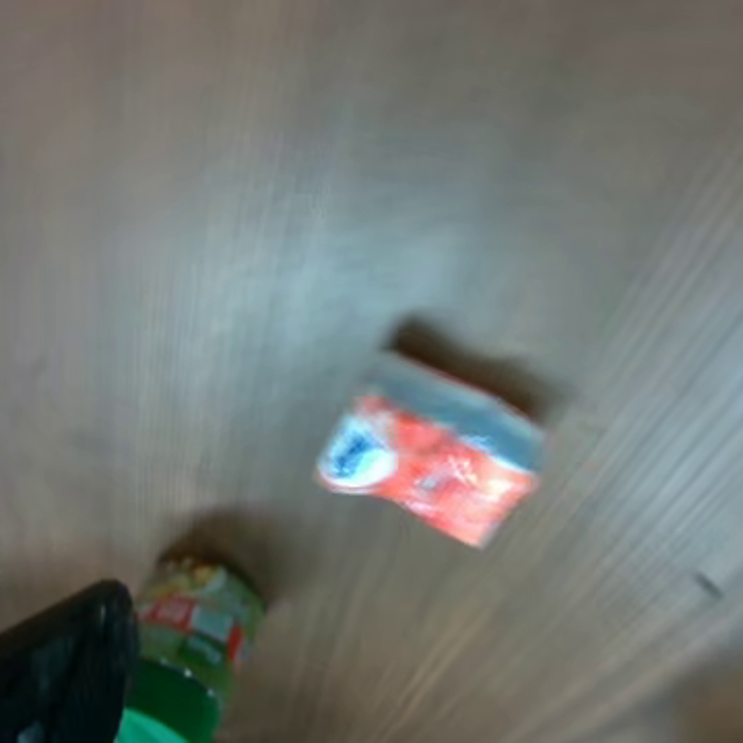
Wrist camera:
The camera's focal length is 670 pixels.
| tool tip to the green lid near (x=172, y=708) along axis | 13.2 cm. |
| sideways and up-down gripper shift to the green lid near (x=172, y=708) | 12.7 cm to the left / 18.7 cm down. |
